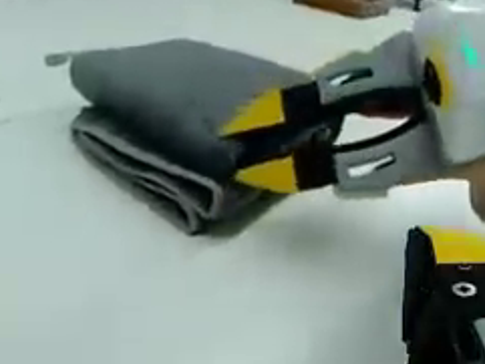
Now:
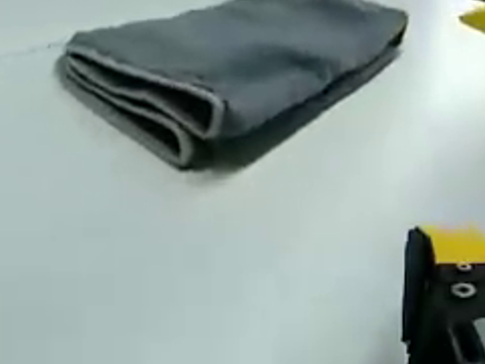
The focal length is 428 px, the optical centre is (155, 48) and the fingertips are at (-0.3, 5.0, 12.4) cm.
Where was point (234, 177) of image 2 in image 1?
[238, 236]
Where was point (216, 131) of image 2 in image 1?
[221, 200]
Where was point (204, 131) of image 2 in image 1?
[208, 199]
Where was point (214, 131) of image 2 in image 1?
[219, 200]
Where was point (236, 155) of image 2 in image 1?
[240, 218]
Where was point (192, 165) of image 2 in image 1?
[199, 231]
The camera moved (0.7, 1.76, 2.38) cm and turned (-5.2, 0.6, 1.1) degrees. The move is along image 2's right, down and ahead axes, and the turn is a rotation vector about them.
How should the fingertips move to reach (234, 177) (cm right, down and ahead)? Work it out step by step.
Match in image 1: (238, 236)
Lens distortion: too large to triangulate
Estimated depth ≈ 19.7 cm
Right of the camera ≈ 3.8 cm
Down from the camera ≈ 6.2 cm
From the fingertips = (right, down, depth) - fingertips = (3.8, 6.2, 19.7) - (-0.3, 5.0, 12.4) = (4.1, 1.2, 7.3) cm
If I closed now, would that point be between the fingertips? no
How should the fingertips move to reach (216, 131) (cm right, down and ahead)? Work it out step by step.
Match in image 1: (221, 200)
Lens distortion: too large to triangulate
Estimated depth ≈ 19.5 cm
Right of the camera = (x - centre x) × depth / focal length = (216 - 155) × 19.5 / 428 = 2.8 cm
Down from the camera = (y - centre y) × depth / focal length = (131 - 48) × 19.5 / 428 = 3.8 cm
From the fingertips = (right, down, depth) - fingertips = (2.8, 3.8, 19.5) - (-0.3, 5.0, 12.4) = (3.1, -1.2, 7.1) cm
If I closed now, would that point be between the fingertips? no
